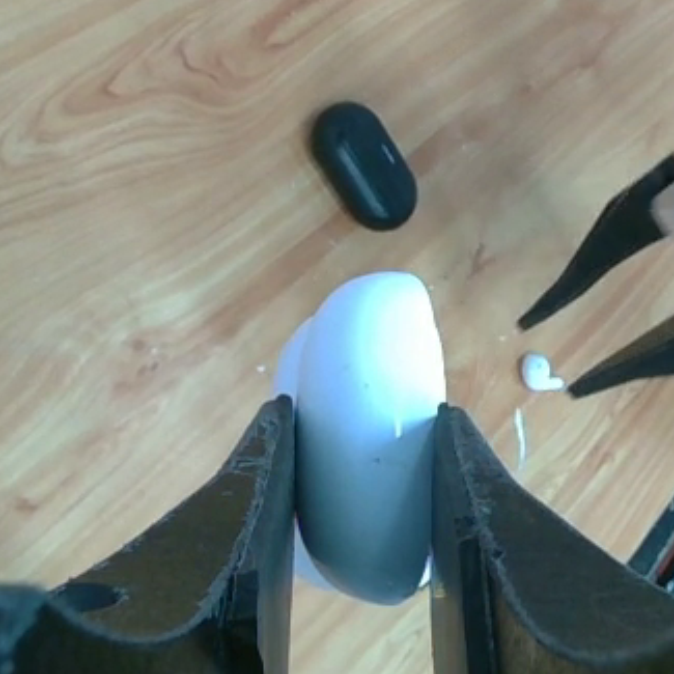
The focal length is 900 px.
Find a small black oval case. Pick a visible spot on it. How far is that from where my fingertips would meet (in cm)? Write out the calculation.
Where the fingertips would meet: at (368, 422), depth ≈ 14.9 cm
Small black oval case: at (363, 164), depth ≈ 42.7 cm
Ahead = object depth − fingertip depth = 42.7 − 14.9 = 27.8 cm
Right of the fingertips ≈ -0.5 cm
Down from the fingertips ≈ -9.0 cm
Total distance = √(ahead² + right² + down²) = √(27.8² + (-0.5)² + (-9.0)²) = 29.2 cm
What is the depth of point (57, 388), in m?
0.361
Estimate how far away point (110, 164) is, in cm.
38.2
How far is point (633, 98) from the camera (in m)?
0.577
